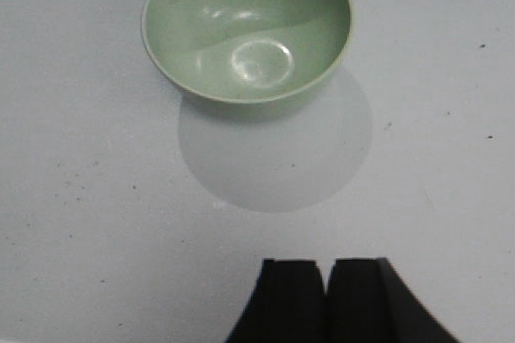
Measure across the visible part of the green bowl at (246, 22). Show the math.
Physical span ≈ 13.5 cm
Opposite edges: (142, 22), (350, 22)
Apparent span = 350 - 142 = 208 px
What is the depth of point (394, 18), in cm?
39.6
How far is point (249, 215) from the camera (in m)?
0.322
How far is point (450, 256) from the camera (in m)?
0.312
